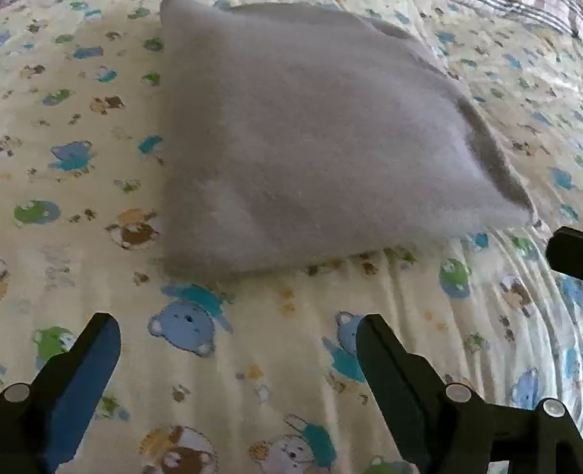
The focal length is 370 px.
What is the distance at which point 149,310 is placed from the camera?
0.155 metres

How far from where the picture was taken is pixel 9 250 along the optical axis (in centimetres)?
15.2

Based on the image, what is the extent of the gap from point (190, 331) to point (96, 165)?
0.421 ft

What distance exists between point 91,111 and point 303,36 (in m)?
0.170

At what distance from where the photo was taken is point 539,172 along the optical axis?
31.0 centimetres

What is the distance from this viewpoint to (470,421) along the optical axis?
0.067 metres

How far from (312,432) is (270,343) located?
4.4 centimetres

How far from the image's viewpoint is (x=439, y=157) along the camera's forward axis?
0.205 meters

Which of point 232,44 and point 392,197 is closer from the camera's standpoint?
point 392,197

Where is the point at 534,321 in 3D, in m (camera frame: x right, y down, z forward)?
(0.159, 0.055, 0.196)

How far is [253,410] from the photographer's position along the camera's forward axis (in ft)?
0.465

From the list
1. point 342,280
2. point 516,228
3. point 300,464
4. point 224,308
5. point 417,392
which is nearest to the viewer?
point 417,392

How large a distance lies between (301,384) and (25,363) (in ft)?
0.403

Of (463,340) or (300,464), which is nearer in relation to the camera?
(300,464)

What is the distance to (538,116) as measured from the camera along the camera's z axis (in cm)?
38.8

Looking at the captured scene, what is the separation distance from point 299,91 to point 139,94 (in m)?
0.148

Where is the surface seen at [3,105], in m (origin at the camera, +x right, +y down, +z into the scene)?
(-0.242, -0.112, 0.227)

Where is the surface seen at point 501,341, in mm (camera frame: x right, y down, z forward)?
(124, 60, 183)

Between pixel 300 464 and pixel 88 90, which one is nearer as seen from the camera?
pixel 300 464

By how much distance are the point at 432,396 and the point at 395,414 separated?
0.50 inches

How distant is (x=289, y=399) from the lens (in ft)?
0.483

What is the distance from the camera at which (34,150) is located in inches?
7.99

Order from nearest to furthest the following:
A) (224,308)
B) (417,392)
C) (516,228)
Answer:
(417,392) < (224,308) < (516,228)
